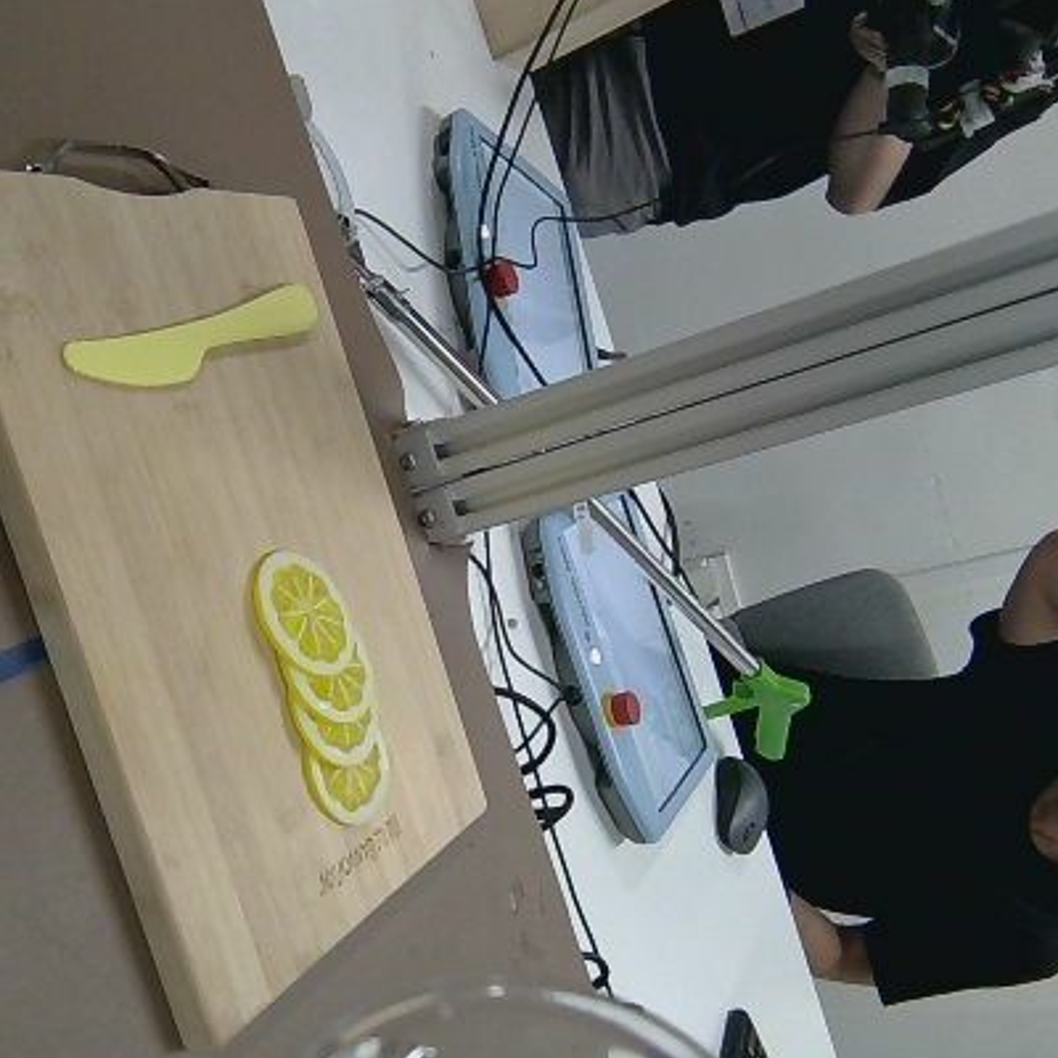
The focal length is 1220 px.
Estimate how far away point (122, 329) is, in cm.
48.3
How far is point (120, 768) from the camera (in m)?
0.435
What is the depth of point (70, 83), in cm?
51.7
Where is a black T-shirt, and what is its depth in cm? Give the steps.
Location: (905, 781)
Edge pixels: (917, 680), (973, 984)
Size in pixels = √((973 − 917)² + (984 − 680)²) = 309 px
Actual size ≈ 41.0 cm
Depth = focal length × actual size / size in pixels = 1220 × 41.0 / 309 = 161.9 cm
